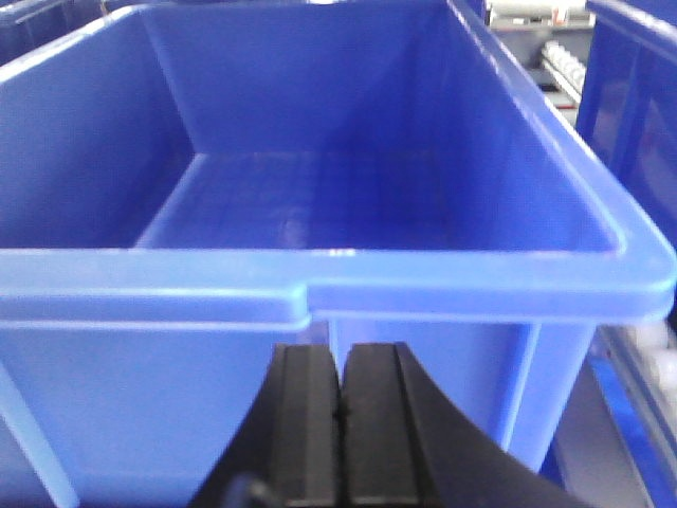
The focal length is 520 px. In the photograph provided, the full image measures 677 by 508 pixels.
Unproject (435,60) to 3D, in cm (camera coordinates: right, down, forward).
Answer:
(10.5, -19.2, 57.2)

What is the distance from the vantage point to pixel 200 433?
0.762 feet

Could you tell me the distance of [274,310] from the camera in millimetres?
169

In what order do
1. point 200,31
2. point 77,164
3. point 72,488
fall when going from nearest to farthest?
1. point 72,488
2. point 77,164
3. point 200,31

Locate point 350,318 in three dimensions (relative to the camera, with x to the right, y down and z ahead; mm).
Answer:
(4, 27, 175)

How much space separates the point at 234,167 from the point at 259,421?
55.1cm

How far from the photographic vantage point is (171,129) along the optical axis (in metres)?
0.621

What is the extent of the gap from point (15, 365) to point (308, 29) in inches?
18.25

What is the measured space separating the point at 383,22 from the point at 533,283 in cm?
46.6

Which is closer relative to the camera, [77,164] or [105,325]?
[105,325]

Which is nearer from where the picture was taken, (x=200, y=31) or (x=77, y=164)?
(x=77, y=164)

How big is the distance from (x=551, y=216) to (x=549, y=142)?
0.036 metres

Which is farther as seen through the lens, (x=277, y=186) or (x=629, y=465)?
(x=277, y=186)

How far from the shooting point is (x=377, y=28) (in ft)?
1.855

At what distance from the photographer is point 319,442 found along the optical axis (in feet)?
0.256

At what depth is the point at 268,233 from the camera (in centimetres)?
49.3

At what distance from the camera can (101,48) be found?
48.5 cm

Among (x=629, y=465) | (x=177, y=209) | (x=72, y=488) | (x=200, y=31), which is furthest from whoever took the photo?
(x=200, y=31)

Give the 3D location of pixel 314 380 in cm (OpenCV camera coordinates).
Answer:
(-0.4, 2.6, 9.4)

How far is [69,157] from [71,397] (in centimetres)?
26.5

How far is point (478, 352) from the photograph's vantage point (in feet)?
0.662

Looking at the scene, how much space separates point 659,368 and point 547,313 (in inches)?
10.60

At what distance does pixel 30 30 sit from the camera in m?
0.598
